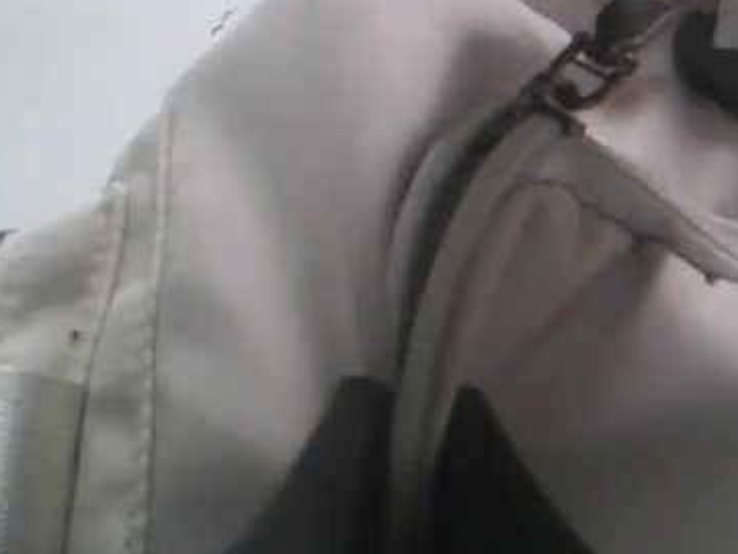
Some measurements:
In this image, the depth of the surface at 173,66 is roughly 32.5 centimetres.
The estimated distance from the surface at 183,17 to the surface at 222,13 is 1.3 centimetres.
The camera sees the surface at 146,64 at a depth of 32.4 centimetres.
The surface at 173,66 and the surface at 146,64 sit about 0.8 centimetres from each other.
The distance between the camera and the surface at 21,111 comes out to 30.8 centimetres.
